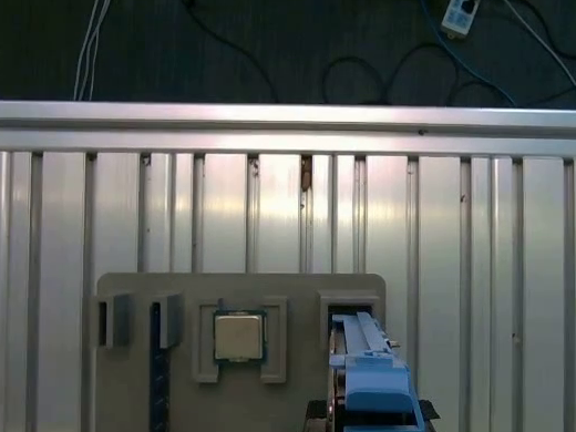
Give me the width of the processor chip @ (238, 336), please.
A) 1.3 in
B) 1.8 in
Answer:
A
Need to know the nearer one: the disk @ (373, 422) or the processor chip @ (238, 336).
A) the disk
B) the processor chip
Answer:
A
